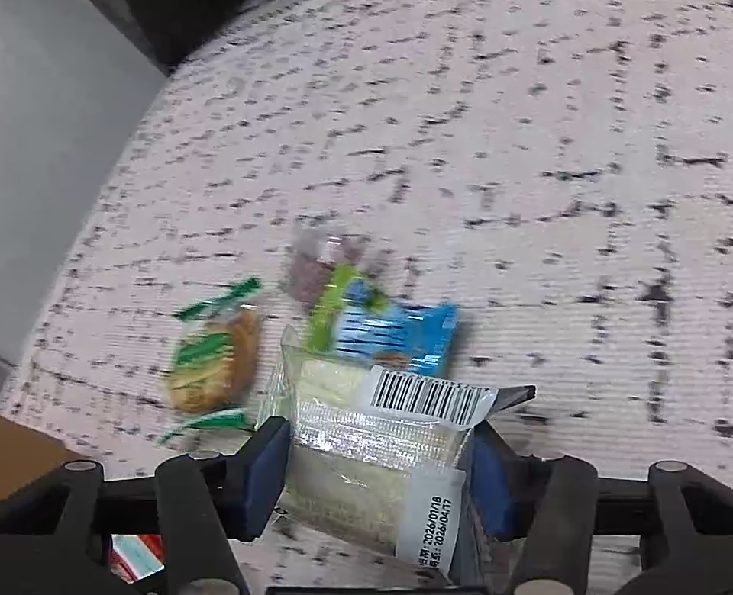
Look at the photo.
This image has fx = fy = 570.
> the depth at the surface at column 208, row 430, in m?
Approx. 0.274 metres
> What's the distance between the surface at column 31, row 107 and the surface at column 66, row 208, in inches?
Approx. 11.4 inches
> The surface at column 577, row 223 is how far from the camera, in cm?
Approx. 20.2 centimetres
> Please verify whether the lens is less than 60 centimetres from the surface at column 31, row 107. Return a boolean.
False
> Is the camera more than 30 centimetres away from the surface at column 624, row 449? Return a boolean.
False
